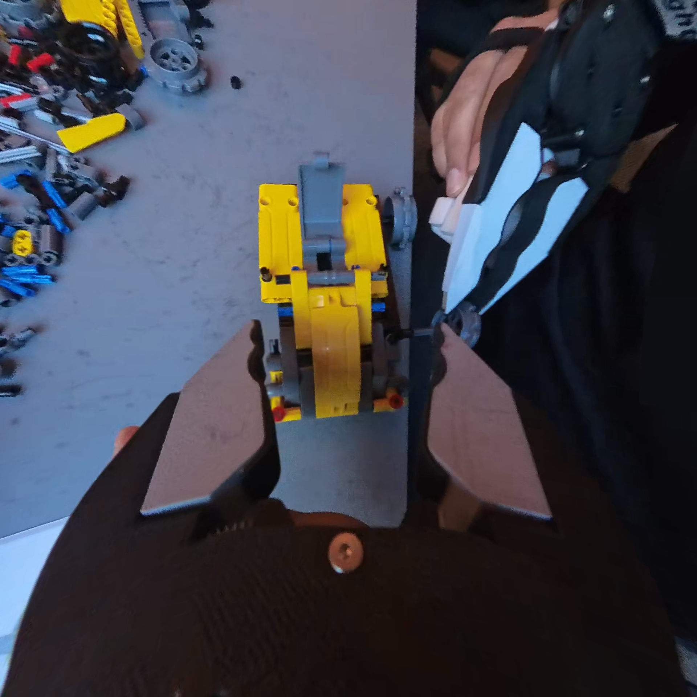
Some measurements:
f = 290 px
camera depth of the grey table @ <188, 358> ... 17.2 centimetres
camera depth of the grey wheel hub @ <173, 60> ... 20.3 centimetres
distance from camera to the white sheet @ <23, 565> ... 13.5 centimetres
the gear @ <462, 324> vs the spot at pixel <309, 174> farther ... the gear @ <462, 324>
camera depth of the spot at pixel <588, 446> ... 21.4 centimetres
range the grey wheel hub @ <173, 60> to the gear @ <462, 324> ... 26.8 centimetres
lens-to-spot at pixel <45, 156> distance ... 17.6 centimetres
